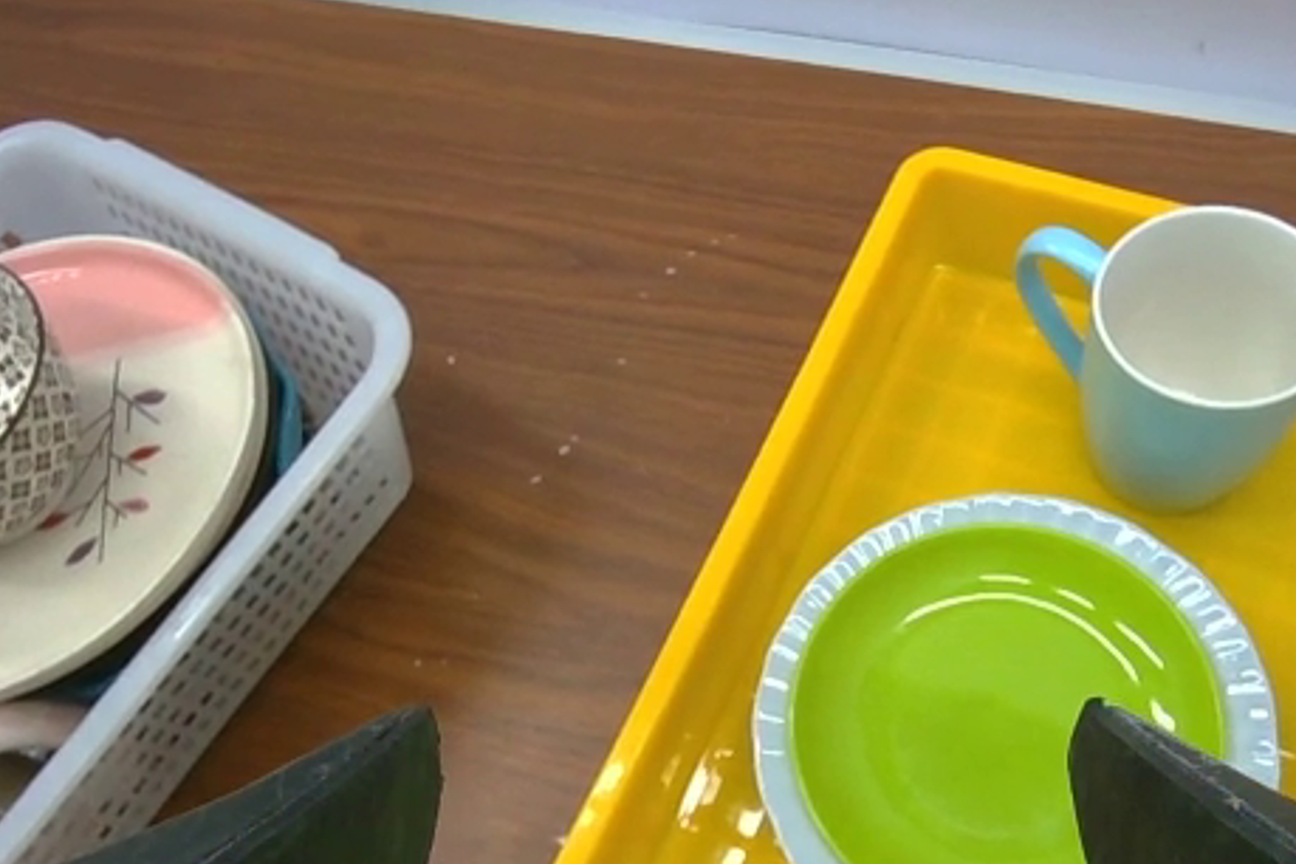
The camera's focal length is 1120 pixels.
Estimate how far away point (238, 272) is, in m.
0.472
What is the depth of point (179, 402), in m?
0.420
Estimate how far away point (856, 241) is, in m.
0.534
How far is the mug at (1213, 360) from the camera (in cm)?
39.3
